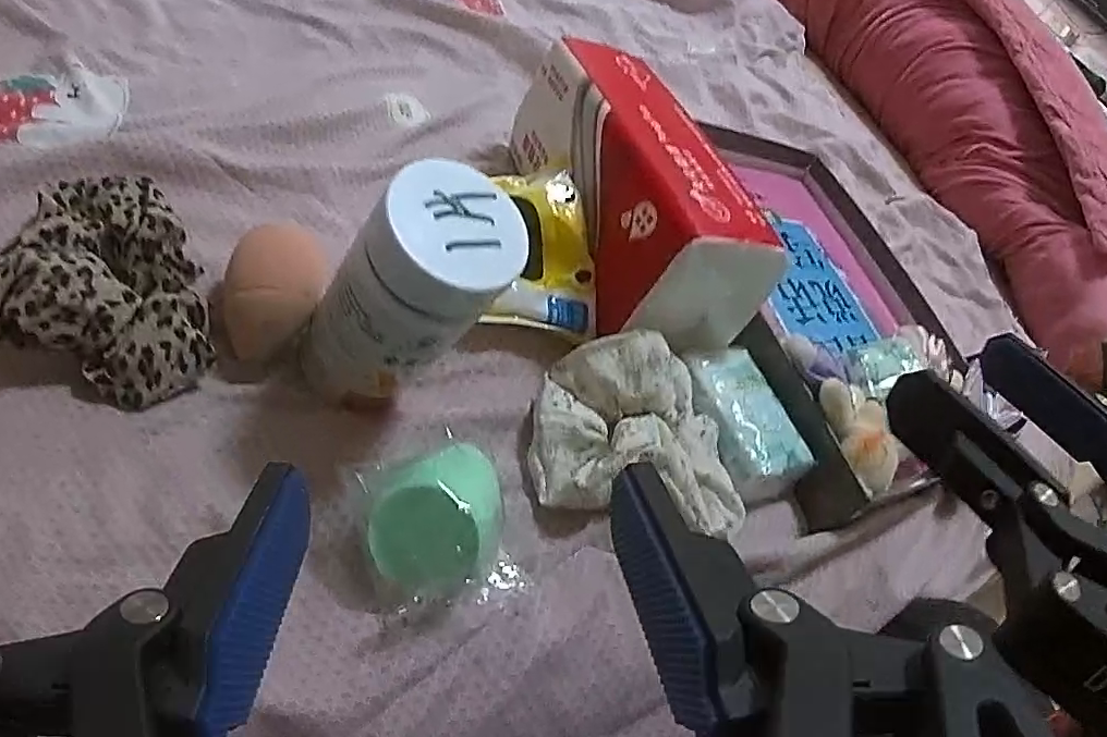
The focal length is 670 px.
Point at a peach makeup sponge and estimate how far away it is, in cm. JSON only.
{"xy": [267, 299], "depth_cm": 24.2}
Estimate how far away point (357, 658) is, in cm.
19.0
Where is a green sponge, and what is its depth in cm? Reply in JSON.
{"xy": [429, 517], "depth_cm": 20.0}
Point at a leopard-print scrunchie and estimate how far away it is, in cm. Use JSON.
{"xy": [93, 287], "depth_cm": 20.8}
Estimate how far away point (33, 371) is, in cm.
20.6
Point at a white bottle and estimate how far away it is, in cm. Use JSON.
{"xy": [409, 279], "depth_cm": 19.1}
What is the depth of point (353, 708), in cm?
17.9
